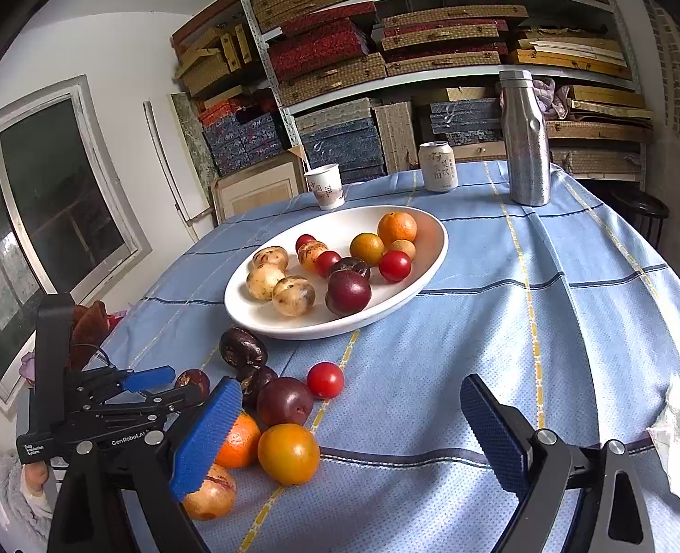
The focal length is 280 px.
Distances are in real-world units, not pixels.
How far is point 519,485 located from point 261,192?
159.0 cm

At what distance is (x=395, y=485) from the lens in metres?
0.12

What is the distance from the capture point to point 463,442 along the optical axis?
132 millimetres

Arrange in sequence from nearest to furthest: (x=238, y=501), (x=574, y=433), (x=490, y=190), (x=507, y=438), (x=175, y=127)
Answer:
1. (x=507, y=438)
2. (x=574, y=433)
3. (x=238, y=501)
4. (x=490, y=190)
5. (x=175, y=127)

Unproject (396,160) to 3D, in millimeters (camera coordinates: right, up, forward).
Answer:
(274, 584, 1323)

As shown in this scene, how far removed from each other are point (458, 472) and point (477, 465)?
12 mm

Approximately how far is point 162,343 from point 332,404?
0.28 m

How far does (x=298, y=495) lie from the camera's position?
5.24 inches

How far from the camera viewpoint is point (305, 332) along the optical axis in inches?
8.29

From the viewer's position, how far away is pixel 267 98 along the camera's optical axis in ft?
4.74

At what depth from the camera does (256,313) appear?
297 mm

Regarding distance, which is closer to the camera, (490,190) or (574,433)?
(574,433)

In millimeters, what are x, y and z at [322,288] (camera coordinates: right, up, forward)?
(-18, -12, 308)

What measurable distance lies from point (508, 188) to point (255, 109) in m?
1.67

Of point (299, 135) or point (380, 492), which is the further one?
point (299, 135)

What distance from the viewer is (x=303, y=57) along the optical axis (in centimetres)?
101.6

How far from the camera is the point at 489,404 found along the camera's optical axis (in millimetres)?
80

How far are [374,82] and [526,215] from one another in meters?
1.12

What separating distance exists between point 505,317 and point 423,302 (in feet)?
0.26

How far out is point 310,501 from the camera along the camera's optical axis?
0.13 metres

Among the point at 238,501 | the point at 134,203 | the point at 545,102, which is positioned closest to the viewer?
the point at 238,501

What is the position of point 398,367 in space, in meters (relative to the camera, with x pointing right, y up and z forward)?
(0.043, -0.067, 0.200)

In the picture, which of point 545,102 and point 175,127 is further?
point 175,127
